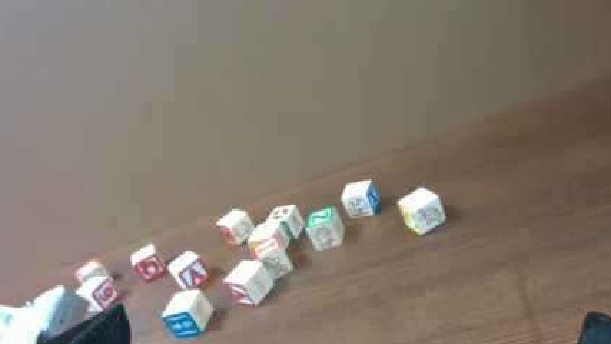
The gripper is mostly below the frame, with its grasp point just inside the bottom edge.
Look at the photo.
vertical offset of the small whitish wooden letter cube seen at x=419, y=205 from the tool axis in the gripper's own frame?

For the arm to point straight at the small whitish wooden letter cube seen at x=419, y=205, its up/down shift in the tool frame is 0.150 m down.

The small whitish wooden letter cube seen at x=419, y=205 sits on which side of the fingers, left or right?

Right for the small whitish wooden letter cube seen at x=419, y=205.

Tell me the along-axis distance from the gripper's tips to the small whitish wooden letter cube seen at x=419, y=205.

Around 0.316 m to go.

